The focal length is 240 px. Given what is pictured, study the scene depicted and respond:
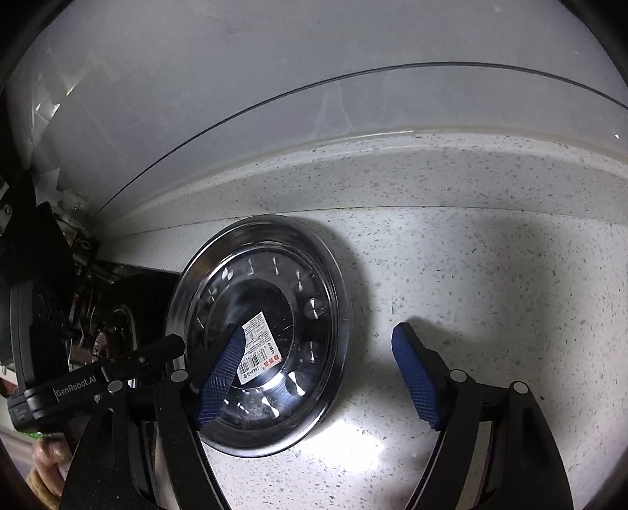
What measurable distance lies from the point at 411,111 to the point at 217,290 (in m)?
0.18

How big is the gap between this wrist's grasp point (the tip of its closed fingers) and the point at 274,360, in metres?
0.03

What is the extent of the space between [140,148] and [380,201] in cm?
25.3

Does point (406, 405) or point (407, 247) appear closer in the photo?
point (406, 405)

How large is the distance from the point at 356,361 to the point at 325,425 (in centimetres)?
3.9

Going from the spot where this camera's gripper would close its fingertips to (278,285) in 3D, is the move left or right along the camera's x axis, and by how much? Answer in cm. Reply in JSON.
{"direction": "left", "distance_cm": 2.4}

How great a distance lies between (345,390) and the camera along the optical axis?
0.11 m

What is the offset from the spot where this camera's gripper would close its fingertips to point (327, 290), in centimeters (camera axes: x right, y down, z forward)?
(0.6, -2.3, 0.0)

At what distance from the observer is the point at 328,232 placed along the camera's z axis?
153 mm

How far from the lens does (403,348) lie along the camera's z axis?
0.307 ft

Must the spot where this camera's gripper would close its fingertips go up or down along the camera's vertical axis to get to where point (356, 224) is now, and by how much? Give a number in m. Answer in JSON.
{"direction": "up", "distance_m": 0.062}

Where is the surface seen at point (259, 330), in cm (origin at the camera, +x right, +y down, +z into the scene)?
(-3.5, 4.1, 14.4)

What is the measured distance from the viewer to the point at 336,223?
0.15 meters

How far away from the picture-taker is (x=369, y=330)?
117 mm

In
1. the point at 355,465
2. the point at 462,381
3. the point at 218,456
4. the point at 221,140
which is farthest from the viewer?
the point at 221,140

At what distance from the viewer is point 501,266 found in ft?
0.32

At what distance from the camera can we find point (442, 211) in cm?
12.3

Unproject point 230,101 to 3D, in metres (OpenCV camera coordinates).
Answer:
(-0.059, -0.114, 0.133)

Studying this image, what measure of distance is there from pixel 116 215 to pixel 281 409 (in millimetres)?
503

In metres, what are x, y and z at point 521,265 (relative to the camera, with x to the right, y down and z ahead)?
(0.107, 0.000, 0.091)

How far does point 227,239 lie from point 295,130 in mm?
94

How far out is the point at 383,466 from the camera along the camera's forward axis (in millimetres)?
83

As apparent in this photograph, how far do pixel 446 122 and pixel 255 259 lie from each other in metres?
0.15

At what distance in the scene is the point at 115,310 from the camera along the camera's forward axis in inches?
8.51

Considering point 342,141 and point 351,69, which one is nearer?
point 351,69

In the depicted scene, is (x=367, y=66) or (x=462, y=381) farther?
(x=367, y=66)

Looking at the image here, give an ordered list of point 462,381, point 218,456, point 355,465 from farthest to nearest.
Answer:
1. point 218,456
2. point 355,465
3. point 462,381
